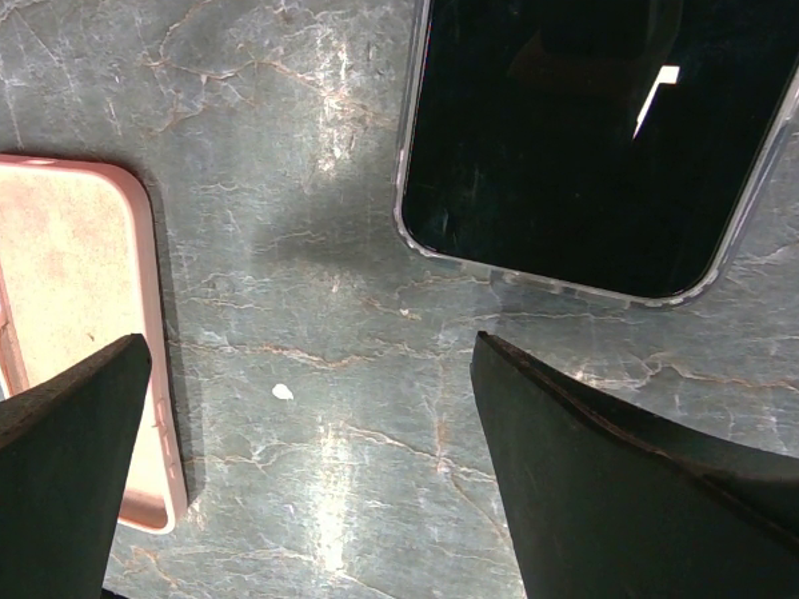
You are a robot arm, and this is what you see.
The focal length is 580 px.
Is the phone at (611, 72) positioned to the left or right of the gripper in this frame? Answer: Right.
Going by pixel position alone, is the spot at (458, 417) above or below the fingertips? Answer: Below.
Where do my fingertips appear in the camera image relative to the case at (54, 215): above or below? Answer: Below.
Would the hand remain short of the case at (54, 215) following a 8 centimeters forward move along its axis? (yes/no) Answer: No.
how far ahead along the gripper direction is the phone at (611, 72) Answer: 24 millimeters.
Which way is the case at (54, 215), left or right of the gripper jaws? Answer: Left.
